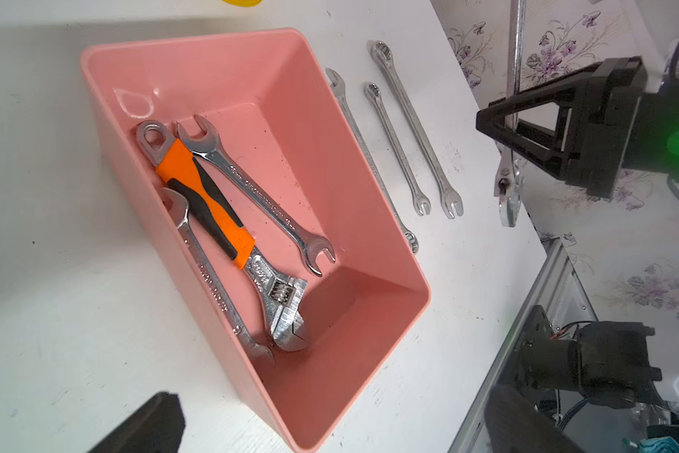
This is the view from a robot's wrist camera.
Q1. Does the orange-and-black-handled steel adjustable wrench at column 180, row 170 appear on the right-hand side relative to the gripper? Write 1 for yes and 0 for no.
A1. 0

Q2. Moving forward 2.7 inches along where it's aimed, does the hand stay short of the orange-and-black-handled steel adjustable wrench at column 180, row 170? Write 1 for yes and 0 for no.
A2. 1

Q3. Need the left-right offset of the small open-ended wrench at column 420, row 200 wrt the fingertips. Use inches. Digits only. Positive means right.
A3. 4.4

Q4. Seen from my wrist camera, is the orange-and-black-handled steel adjustable wrench at column 180, row 170 above or below my line, and how far in inches? Digits only. Count down as positive.
A4. -0.5

Q5. Measured only along the gripper's pointing direction, how far away from the fingertips is the plain wrench at column 452, row 204 in inches? Digits only.
A5. 14.8

Q6. left or right for the plain wrench at column 452, row 204
A6. right

